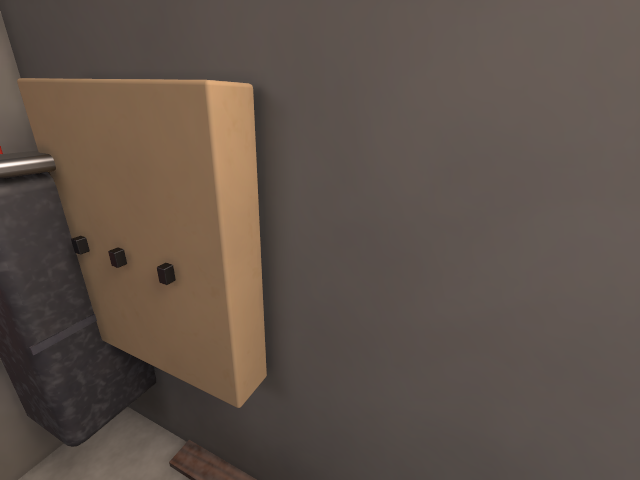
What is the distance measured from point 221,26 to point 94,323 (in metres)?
1.09

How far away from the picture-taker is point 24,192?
3.065ft

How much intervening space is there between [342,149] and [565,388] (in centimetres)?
71.0

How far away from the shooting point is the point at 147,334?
107.2 centimetres

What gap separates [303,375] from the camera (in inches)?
41.75

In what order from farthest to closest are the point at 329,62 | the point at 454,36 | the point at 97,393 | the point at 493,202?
the point at 97,393 > the point at 329,62 > the point at 493,202 > the point at 454,36

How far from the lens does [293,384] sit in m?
1.10

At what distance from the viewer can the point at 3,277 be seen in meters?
0.95

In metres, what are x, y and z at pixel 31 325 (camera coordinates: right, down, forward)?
(-0.903, 0.268, 1.022)

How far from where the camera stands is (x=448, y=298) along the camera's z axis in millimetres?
749

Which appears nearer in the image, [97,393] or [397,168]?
[397,168]

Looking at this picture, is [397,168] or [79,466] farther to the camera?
[79,466]

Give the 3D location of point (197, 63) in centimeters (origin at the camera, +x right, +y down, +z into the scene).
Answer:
(-31.0, -44.7, 82.6)

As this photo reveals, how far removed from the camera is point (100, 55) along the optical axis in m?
0.96

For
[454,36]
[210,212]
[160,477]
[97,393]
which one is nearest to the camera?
[454,36]

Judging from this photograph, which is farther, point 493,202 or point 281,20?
point 281,20

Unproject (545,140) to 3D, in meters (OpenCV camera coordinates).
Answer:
(0.393, -0.173, 0.569)

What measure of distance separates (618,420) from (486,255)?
0.44m

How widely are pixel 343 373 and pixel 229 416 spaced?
0.67m

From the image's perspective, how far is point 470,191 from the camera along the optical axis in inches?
25.60

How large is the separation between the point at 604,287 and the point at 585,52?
409 mm

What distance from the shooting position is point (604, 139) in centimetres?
53.4

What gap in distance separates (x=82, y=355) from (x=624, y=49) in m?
1.65
